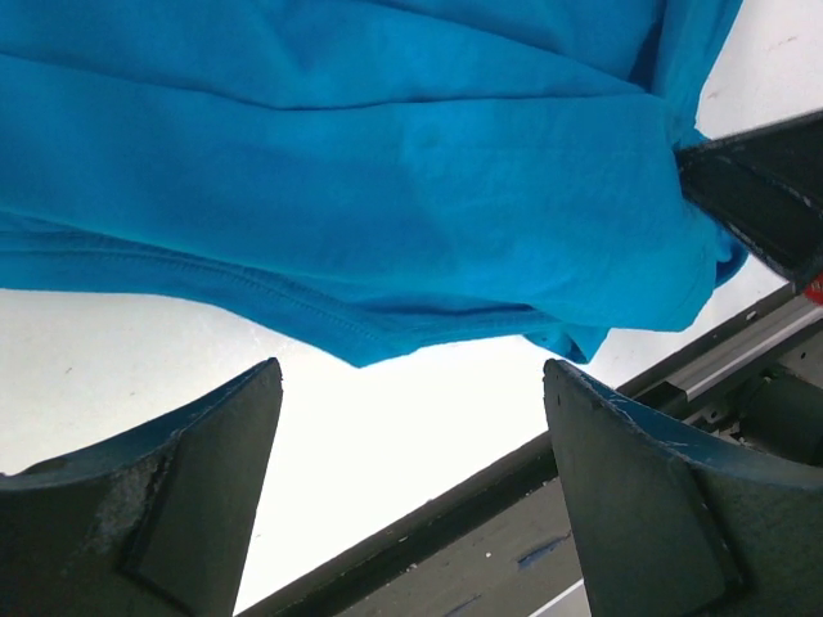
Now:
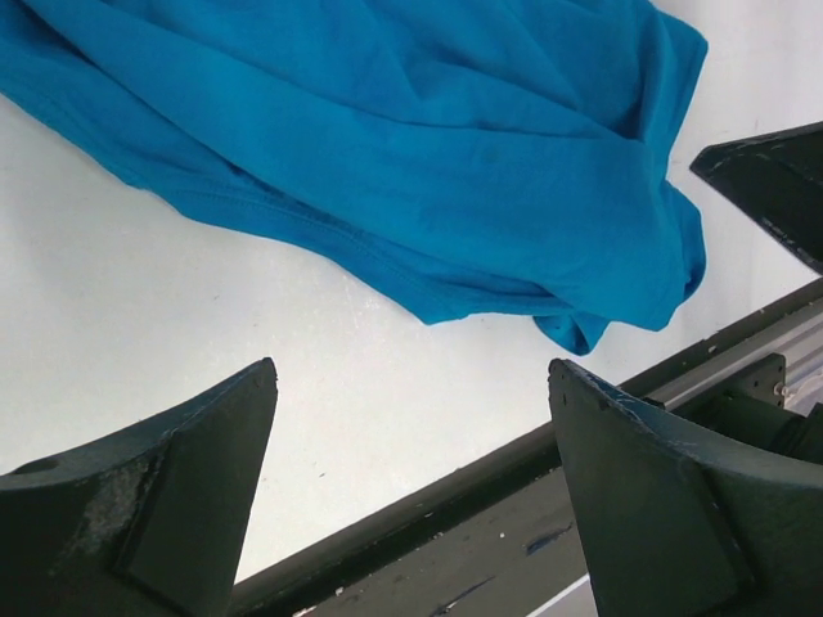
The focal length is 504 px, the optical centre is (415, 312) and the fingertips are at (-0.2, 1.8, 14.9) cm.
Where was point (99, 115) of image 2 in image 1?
out of view
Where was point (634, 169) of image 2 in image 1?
[643, 135]
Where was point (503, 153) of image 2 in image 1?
[448, 133]
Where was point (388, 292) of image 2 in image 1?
[304, 336]
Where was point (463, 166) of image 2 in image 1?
[388, 159]
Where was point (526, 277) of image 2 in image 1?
[491, 297]
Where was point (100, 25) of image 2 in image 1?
out of view
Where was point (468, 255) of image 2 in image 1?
[404, 283]
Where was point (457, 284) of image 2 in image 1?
[399, 311]
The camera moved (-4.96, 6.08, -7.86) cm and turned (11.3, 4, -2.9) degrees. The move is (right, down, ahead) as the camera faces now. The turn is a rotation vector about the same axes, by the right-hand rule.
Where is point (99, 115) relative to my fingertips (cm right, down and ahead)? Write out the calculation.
In image 1: out of view, so can't triangulate
Estimated depth ≈ 20.2 cm
Right of the camera ≈ -12.9 cm
Down from the camera ≈ -8.0 cm
Offset = (right, down, depth) − fingertips = (-12.9, -8.0, 20.2) − (-0.2, 1.8, 14.9) = (-12.7, -9.8, 5.3) cm
Between the fingers? no
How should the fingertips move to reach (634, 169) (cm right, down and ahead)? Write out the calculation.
In image 1: (643, 135)
Lens distortion: small
With the camera's turn undone = (643, 135) rotated by (-11.3, -4, 2.9) degrees = (598, 254)
Parallax in y = 254 − 169 = 85 px
Pixels from centre = 254 − 312 = -58 px
Depth = (focal length × move down − pixels from centre × move ahead) / parallax = (504 × 6.08 − (-58) × (-7.86)) / 85 = (3064.32 − 455.88) / 85 = 2608.44 / 85 = 30.7 cm
Right of the camera ≈ 13.4 cm
Down from the camera ≈ -8.8 cm
Offset = (right, down, depth) − fingertips = (13.4, -8.8, 30.7) − (-0.2, 1.8, 14.9) = (13.6, -10.6, 15.8) cm
Between the fingers? no
